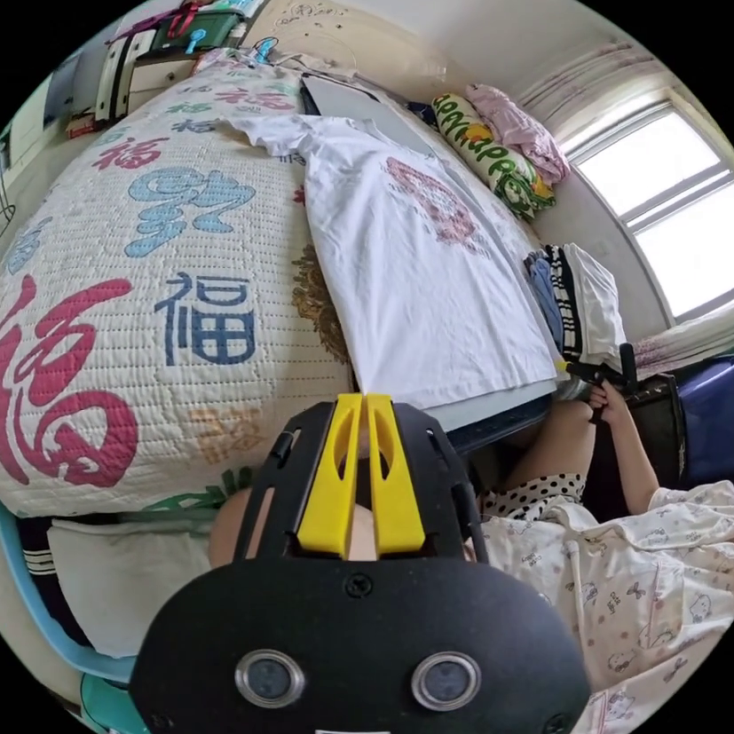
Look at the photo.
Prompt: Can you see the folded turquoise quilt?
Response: no

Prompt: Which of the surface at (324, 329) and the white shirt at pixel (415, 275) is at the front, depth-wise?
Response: surface at (324, 329)

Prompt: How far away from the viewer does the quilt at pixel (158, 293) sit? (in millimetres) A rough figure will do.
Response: 200

